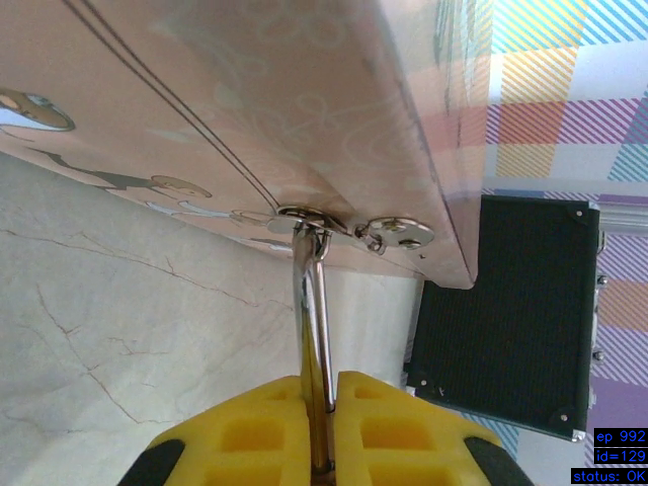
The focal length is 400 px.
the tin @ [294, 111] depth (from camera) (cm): 5.2
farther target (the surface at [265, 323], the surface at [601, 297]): surface at [601, 297]
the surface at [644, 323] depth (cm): 63.0
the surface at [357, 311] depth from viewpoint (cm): 33.5
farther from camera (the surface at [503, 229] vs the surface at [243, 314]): surface at [503, 229]
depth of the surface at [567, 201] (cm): 52.2
